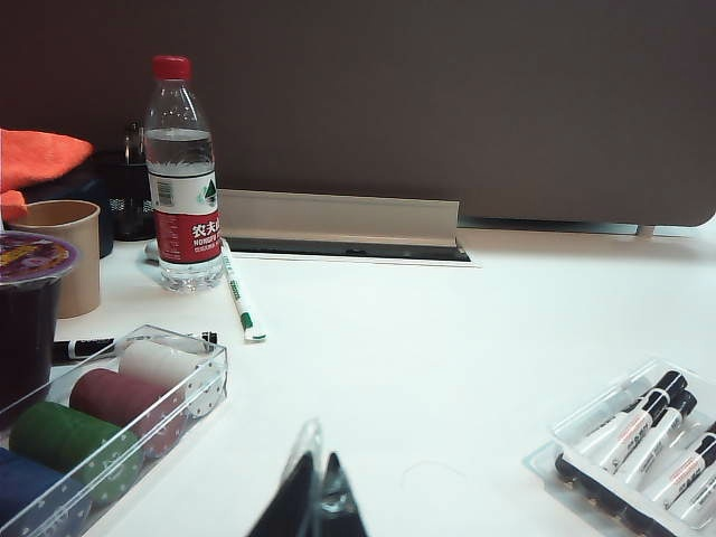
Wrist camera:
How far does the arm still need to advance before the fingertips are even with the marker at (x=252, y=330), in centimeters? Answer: Still 30.8 centimeters.
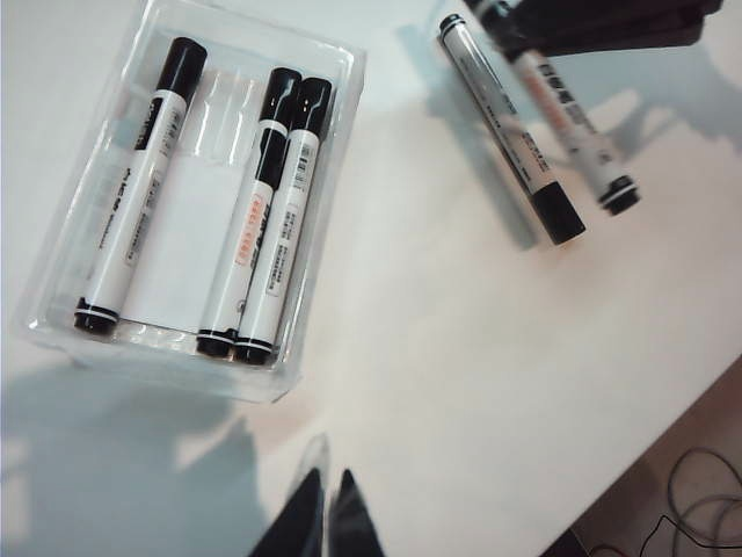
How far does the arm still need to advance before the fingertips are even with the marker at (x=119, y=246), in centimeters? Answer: Still 12.9 centimeters.
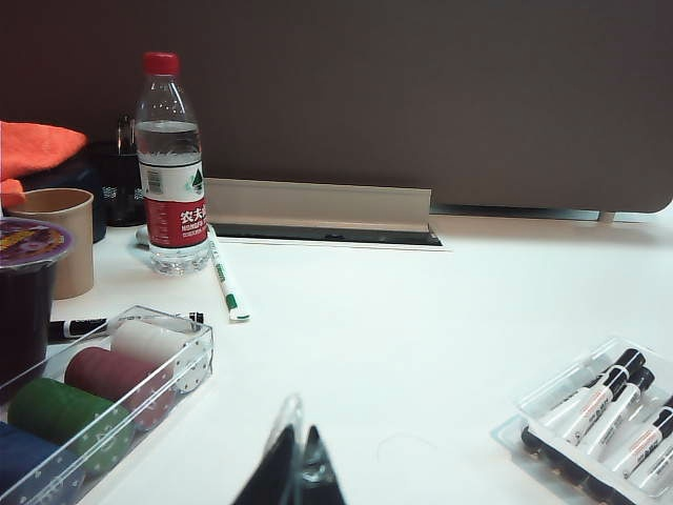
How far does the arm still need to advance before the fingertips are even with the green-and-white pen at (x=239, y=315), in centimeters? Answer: Still 30.1 centimeters.
